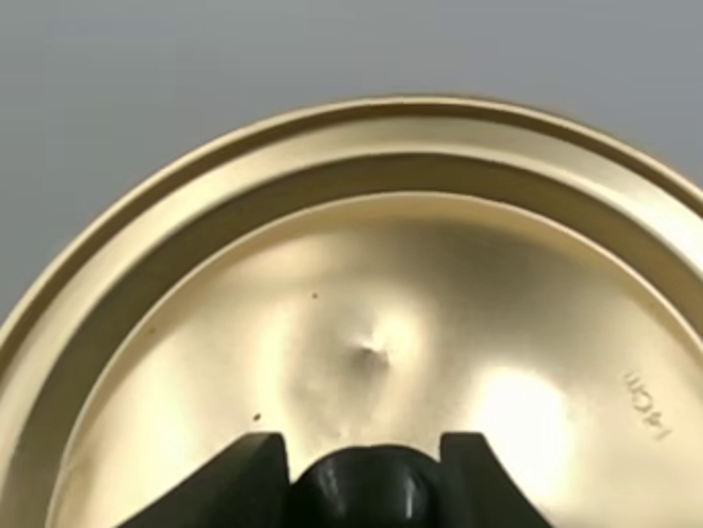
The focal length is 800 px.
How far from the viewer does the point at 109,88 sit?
31.9 cm

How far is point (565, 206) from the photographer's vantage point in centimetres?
14.7

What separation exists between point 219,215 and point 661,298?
0.085m

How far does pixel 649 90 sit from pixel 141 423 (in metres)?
0.251

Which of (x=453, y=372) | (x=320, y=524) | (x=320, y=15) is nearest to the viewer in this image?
(x=320, y=524)

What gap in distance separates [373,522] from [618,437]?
0.164 feet

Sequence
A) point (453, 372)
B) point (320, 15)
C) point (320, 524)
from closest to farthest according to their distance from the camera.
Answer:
1. point (320, 524)
2. point (453, 372)
3. point (320, 15)

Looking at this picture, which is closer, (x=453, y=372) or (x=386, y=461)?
(x=386, y=461)

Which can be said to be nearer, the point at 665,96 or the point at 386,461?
the point at 386,461

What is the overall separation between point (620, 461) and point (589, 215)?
45 millimetres

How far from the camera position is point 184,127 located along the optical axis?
0.325m

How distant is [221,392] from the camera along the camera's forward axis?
151mm

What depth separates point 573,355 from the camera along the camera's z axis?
0.143 metres

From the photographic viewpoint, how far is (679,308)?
13.9cm

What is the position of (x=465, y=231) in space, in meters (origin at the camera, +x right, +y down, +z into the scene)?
(0.022, -0.006, 0.153)

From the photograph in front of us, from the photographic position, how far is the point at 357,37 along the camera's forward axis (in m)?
0.306

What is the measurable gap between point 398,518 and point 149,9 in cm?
24.2

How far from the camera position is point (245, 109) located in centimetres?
32.0

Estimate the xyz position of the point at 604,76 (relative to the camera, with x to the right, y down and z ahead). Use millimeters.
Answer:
(103, -77, 313)

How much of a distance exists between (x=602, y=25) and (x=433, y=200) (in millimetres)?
187

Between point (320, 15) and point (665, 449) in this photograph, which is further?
point (320, 15)

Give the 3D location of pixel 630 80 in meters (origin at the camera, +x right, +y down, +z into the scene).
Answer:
(0.114, -0.075, 0.314)

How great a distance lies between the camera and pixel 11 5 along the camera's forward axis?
0.303 metres
